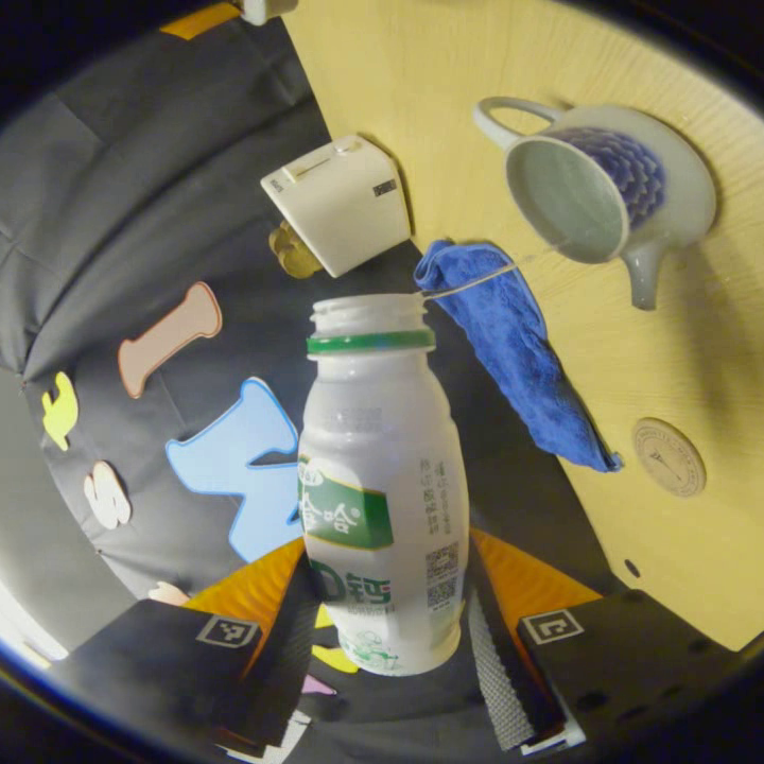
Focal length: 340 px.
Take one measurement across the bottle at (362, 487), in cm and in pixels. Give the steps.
True size ~ 4.9 cm
Opposite edges: (298, 495), (465, 475)
Size in the image = sqrt((465 - 298)**2 + (495 - 475)**2) = 168 px
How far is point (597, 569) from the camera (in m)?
0.526
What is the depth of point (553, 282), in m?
0.291
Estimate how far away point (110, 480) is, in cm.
66.5
